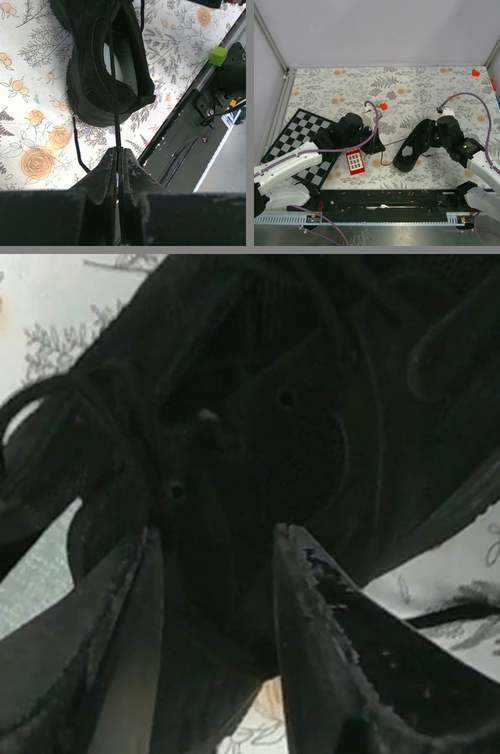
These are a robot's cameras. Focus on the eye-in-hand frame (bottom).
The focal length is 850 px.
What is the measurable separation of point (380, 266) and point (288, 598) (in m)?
0.080

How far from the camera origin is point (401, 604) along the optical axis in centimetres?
26.0

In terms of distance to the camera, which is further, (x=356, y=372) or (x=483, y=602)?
(x=483, y=602)

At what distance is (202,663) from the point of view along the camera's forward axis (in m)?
0.185

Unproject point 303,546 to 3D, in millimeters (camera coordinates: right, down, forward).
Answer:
(8, 6, 132)

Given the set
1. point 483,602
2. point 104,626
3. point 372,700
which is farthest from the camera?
point 483,602

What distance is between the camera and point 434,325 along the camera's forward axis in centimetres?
17.3

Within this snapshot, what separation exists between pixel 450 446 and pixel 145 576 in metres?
0.082

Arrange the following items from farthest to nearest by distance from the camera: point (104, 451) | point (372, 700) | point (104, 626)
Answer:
1. point (104, 451)
2. point (104, 626)
3. point (372, 700)

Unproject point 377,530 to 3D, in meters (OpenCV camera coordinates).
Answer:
(0.027, 0.005, 0.182)

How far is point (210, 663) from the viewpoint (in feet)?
0.609

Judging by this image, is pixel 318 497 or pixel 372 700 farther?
pixel 318 497

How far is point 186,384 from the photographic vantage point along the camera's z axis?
0.178 metres

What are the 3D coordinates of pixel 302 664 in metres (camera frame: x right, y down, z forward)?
(0.006, 0.020, 0.110)

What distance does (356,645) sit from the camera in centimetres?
9.2

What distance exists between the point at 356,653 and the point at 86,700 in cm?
2.8

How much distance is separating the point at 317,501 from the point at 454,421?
33 millimetres

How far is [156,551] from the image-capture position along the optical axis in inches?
5.37

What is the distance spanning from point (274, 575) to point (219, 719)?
0.059 m

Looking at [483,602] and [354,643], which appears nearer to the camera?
[354,643]

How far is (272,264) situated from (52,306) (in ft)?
0.435

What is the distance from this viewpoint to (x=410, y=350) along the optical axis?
0.174 metres

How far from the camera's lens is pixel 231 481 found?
0.180 meters
